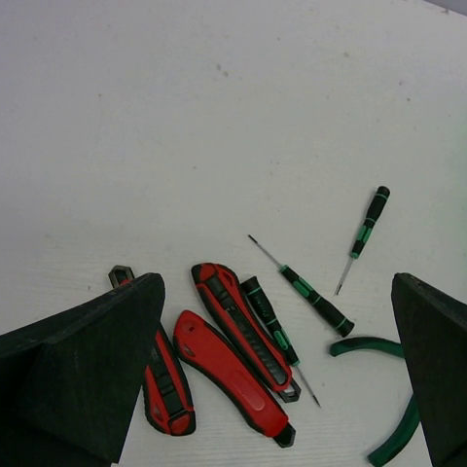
Which direction and how far sideways to align the fingertips with the green pliers? Give it in centimetres.
right by 11.2

